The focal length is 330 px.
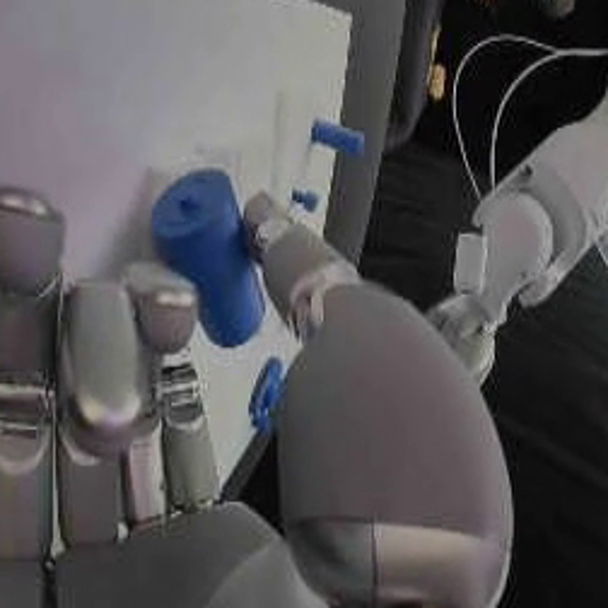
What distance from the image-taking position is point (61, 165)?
81mm

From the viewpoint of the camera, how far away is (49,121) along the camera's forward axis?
7.2 centimetres

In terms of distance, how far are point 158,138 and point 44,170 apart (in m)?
0.051

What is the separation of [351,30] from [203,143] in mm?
250

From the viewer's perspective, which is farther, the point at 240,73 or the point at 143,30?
the point at 240,73

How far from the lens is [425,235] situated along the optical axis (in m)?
1.751

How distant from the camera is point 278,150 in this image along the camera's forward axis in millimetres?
219

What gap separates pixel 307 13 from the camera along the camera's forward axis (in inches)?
8.11

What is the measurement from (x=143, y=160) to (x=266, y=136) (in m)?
0.101

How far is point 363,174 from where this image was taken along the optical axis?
1.870 feet

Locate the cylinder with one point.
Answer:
(208,276)

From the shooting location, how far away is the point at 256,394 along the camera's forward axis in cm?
33.9

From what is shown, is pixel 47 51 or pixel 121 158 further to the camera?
pixel 121 158

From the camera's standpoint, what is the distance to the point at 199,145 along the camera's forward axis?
0.469 ft

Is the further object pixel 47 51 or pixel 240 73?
pixel 240 73

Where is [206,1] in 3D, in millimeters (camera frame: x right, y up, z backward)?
(-37, 109, -117)

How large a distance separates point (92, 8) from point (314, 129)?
0.201 meters

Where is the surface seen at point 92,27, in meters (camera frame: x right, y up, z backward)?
(-0.062, 0.074, -0.075)
